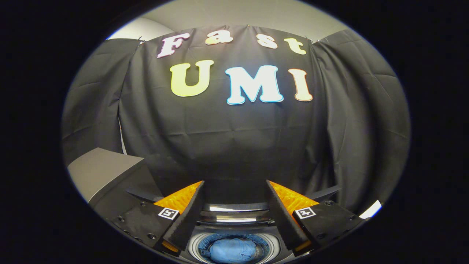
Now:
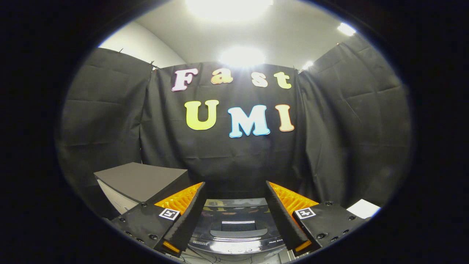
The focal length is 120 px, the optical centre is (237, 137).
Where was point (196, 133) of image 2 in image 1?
[183, 101]
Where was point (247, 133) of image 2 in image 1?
[252, 99]
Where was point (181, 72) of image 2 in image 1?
[170, 38]
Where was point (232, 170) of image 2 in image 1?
[230, 150]
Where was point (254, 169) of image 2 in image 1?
[260, 150]
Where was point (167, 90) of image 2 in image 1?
[152, 58]
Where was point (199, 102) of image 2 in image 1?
[188, 64]
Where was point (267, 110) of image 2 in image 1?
[279, 72]
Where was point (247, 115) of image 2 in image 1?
[252, 76]
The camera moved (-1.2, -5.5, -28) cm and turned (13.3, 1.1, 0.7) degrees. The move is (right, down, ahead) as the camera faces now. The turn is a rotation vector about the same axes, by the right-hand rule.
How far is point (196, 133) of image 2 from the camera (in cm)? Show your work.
Same point in image 1: (183, 101)
Lens distortion: too large to triangulate
Estimated depth ≈ 104.8 cm
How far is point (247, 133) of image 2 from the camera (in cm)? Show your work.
Same point in image 1: (252, 99)
Lens distortion: too large to triangulate
Estimated depth ≈ 105.3 cm
